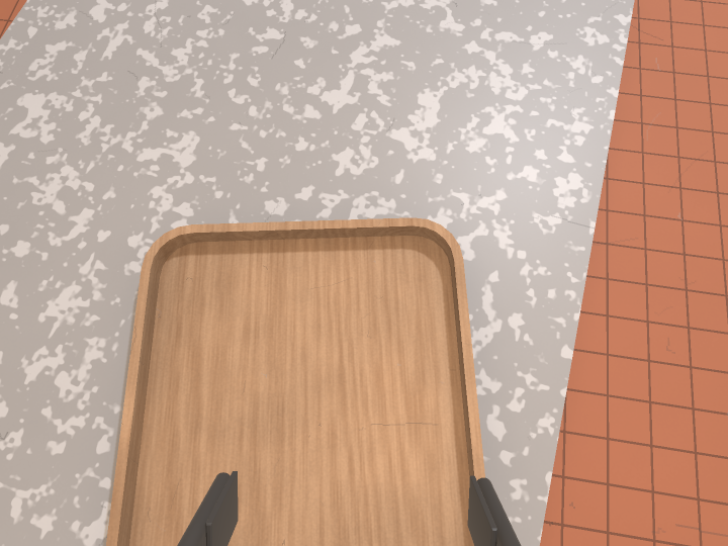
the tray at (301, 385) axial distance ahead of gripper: 1.7 inches
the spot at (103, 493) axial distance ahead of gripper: 1.2 inches
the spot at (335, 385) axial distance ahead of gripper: 1.7 inches
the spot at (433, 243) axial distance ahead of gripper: 2.5 inches
